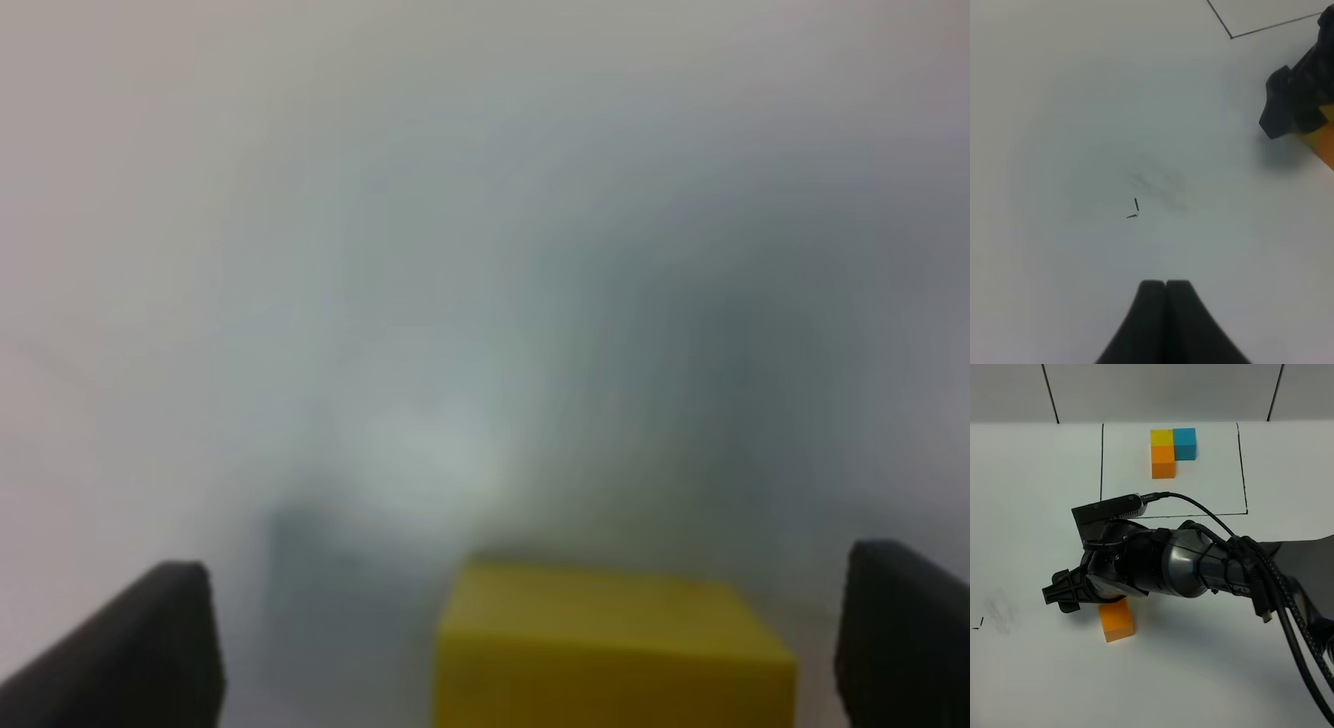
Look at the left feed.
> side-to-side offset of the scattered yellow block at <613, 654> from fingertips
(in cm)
right by 1.1 cm
